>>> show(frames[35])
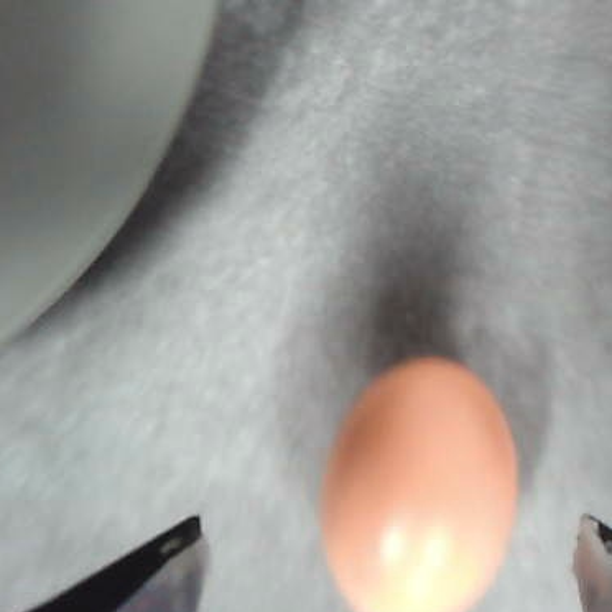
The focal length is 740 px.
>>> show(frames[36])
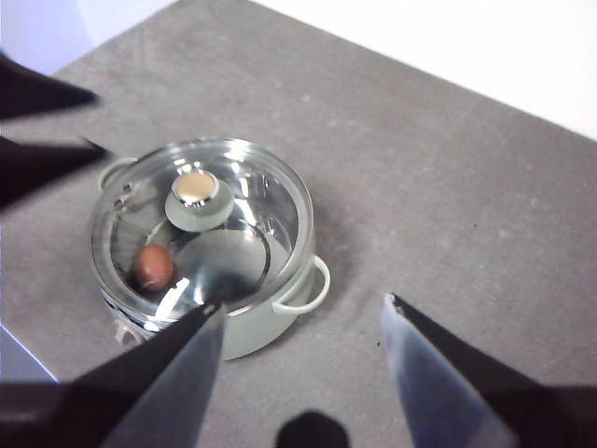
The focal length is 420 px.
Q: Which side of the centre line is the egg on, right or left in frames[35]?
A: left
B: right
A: B
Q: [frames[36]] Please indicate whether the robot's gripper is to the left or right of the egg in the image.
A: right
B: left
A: A
